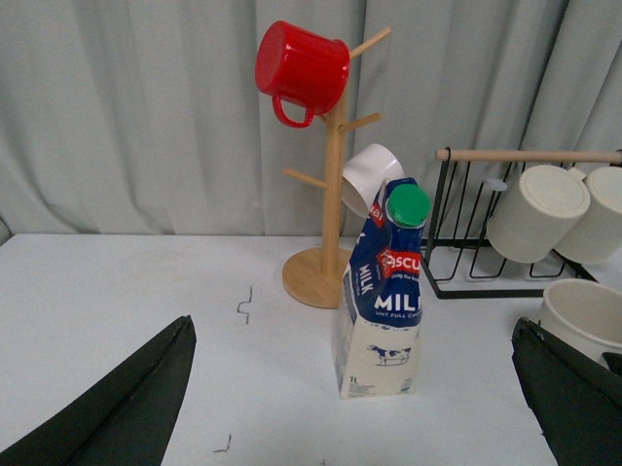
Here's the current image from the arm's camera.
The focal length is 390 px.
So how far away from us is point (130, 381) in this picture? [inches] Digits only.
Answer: 3
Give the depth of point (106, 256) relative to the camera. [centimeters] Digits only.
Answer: 58
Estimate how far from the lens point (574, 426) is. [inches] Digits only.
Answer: 3
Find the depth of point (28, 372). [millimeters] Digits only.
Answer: 398
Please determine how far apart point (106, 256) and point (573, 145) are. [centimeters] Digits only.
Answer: 69
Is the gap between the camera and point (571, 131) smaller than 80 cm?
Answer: yep
